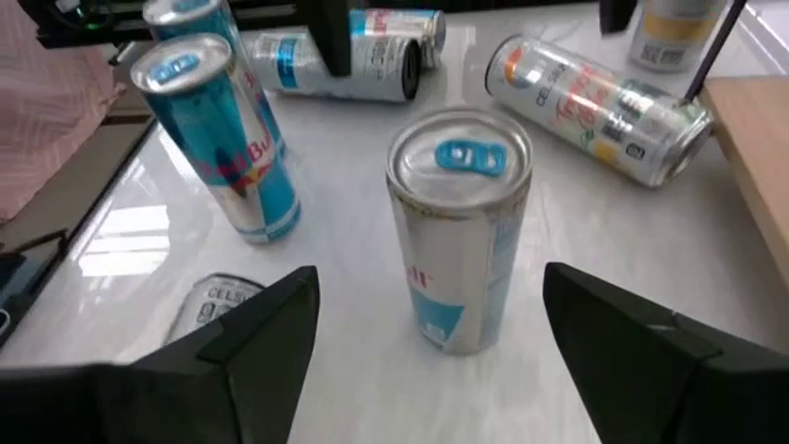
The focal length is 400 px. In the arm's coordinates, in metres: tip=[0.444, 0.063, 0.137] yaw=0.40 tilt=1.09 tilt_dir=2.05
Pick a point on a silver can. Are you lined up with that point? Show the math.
Silver can: pixel (459, 164)
Going straight down, the gripper lands at: (449, 423)
Offset right in the picture ≈ 0.013 m
Offset up in the picture ≈ 0.050 m
Picture right, in the arm's axes = (cos(yaw), sin(yaw)) = (cos(0.40), sin(0.40)) = (0.921, 0.389)
Picture up, in the arm's axes = (-sin(yaw), cos(yaw)) = (-0.389, 0.921)
Move = offset right * picture right + offset up * picture up = 0.013 * (0.921, 0.389) + 0.050 * (-0.389, 0.921) = (-0.007, 0.051) m
Goal = tip + move = (0.444, 0.063) + (-0.007, 0.051) = (0.437, 0.114) m
Length of the move = sqrt((-0.007)^2 + 0.051^2) = 0.051 m
Lined up (within 0.02 m)? 0.051 >= 0.02, so no
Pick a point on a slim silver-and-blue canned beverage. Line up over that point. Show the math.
Slim silver-and-blue canned beverage: pixel (188, 78)
Going straight down, the gripper lands at: (449, 423)
Offset right in the picture ≈ -0.113 m
Offset up in the picture ≈ 0.125 m
Picture right, in the arm's axes = (cos(yaw), sin(yaw)) = (cos(0.40), sin(0.40)) = (0.921, 0.389)
Picture up, in the arm's axes = (-sin(yaw), cos(yaw)) = (-0.389, 0.921)
Move = offset right * picture right + offset up * picture up = -0.113 * (0.921, 0.389) + 0.125 * (-0.389, 0.921) = (-0.153, 0.071) m
Goal = tip + move = (0.444, 0.063) + (-0.153, 0.071) = (0.291, 0.134) m
Length of the move = sqrt((-0.153)^2 + 0.071^2) = 0.169 m
Lined up before the move (within 0.02 m)? 0.169 >= 0.02, so no
